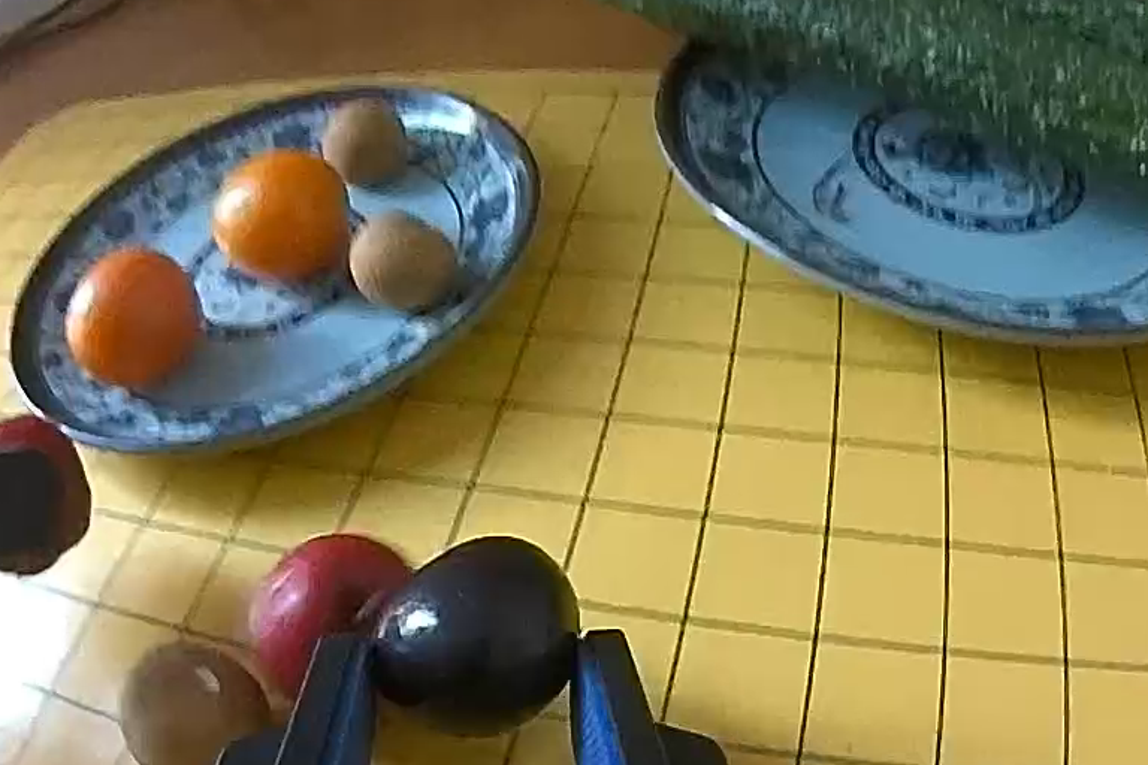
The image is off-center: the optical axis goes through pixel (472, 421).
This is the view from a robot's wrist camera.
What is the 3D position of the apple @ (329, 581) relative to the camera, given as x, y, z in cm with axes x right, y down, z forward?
(-2.3, 2.6, 14.3)
